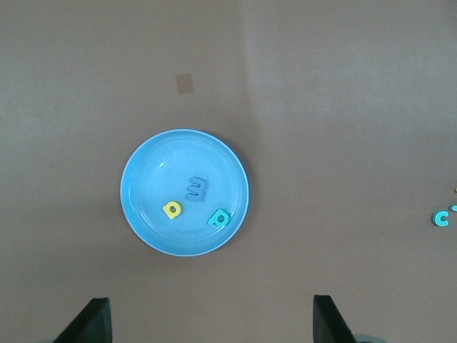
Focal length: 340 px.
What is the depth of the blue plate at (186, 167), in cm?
52.2
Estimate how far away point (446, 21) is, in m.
0.511
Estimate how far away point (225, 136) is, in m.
0.537
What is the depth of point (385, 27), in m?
0.513
